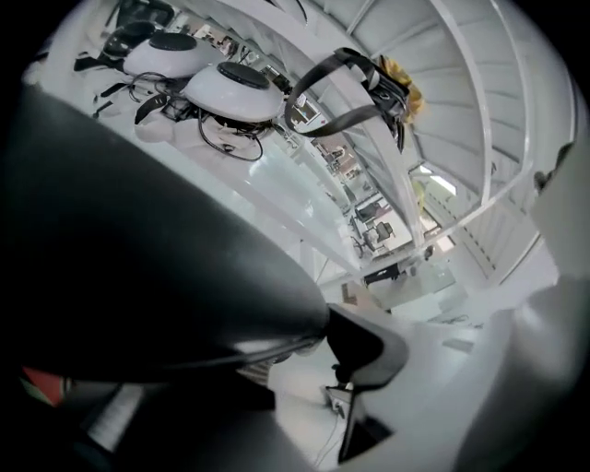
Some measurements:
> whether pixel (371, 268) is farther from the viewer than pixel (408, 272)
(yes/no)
No.
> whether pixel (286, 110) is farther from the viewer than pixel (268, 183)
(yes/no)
No.
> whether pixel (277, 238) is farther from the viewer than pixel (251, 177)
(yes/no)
Yes.
